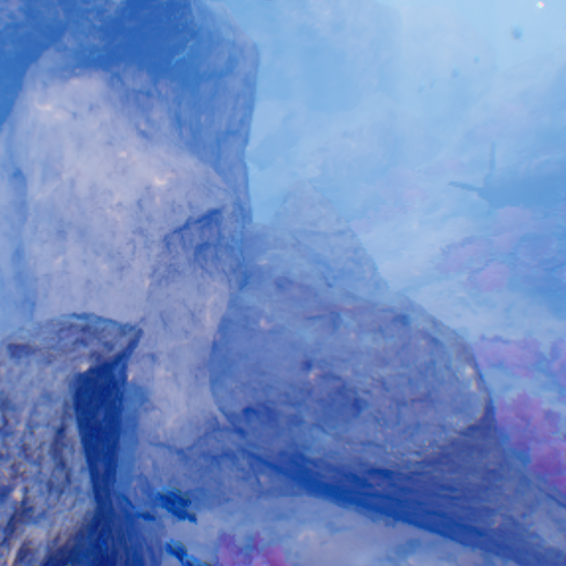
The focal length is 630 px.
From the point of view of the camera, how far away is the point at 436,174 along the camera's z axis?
27611 mm

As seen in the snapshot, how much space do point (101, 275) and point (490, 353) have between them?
28.6 feet

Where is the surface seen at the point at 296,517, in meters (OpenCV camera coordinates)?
(0.10, 3.37, 9.68)

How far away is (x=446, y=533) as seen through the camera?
915 centimetres

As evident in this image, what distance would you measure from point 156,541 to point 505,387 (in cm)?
778

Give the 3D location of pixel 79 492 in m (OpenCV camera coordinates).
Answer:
(-1.78, 1.79, 5.38)

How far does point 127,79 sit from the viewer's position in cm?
1163

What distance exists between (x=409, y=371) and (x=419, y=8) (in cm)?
3465

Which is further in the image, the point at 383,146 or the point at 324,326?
the point at 383,146

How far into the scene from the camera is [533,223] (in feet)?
63.6

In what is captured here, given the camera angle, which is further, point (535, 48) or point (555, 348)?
point (535, 48)

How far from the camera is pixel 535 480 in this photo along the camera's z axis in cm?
936

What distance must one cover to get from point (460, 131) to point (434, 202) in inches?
250

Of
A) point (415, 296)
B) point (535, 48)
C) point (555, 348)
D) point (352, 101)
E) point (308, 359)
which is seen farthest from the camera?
point (535, 48)

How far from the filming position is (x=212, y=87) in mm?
14410

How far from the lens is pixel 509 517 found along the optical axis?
28.1 feet

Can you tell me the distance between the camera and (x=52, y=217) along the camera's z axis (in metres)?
10.8

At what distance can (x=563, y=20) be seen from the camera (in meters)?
55.9

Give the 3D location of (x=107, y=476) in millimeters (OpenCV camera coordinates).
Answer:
(-2170, 2323, 7592)

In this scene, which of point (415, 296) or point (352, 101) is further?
point (352, 101)

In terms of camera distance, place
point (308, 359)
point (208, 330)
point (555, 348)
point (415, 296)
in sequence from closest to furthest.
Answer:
point (308, 359)
point (208, 330)
point (555, 348)
point (415, 296)

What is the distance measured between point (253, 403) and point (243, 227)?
4392 millimetres

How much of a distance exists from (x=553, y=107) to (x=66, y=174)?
20.4 m
